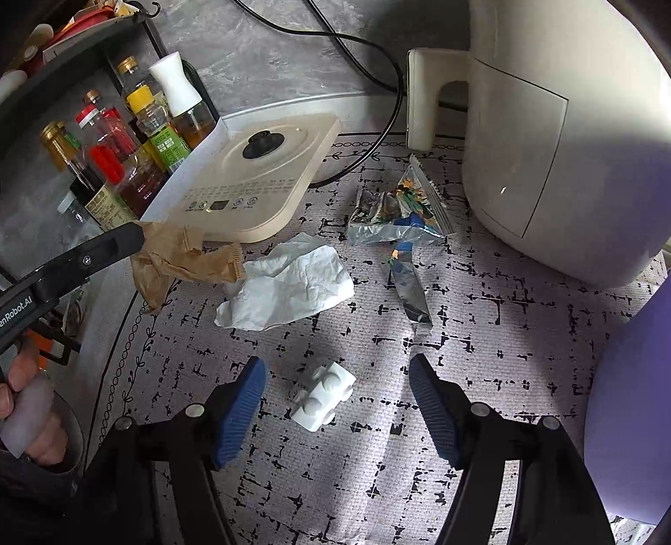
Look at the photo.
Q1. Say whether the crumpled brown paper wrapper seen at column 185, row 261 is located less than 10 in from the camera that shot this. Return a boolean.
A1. true

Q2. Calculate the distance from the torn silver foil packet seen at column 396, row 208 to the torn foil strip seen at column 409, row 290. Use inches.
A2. about 2.3 in

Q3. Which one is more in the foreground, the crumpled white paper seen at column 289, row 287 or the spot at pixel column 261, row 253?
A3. the crumpled white paper seen at column 289, row 287

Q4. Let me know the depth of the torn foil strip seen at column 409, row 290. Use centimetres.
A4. about 18.3 cm

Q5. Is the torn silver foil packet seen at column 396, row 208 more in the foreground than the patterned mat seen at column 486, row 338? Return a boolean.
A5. false

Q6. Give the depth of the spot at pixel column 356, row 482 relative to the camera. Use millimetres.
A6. about 119 mm

